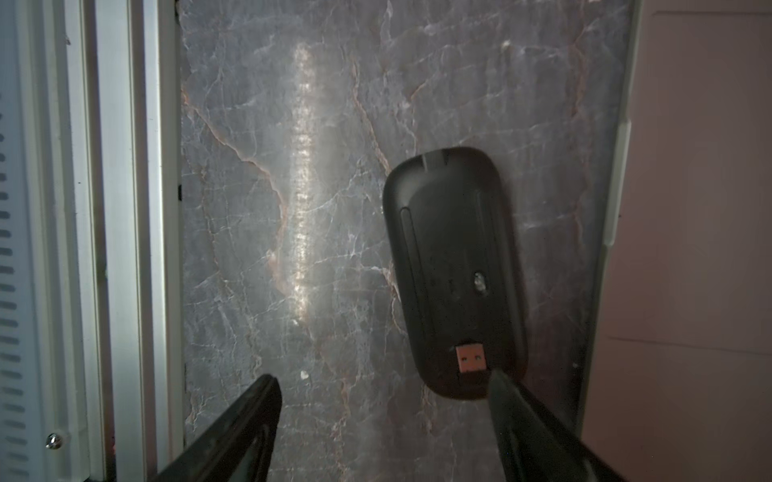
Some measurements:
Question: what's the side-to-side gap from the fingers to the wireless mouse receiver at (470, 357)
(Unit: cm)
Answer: 4.1 right

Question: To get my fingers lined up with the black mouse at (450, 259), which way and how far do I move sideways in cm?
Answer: 3.0 right

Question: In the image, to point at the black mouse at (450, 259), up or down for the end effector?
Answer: up

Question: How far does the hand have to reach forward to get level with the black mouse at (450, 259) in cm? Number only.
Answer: 4.2

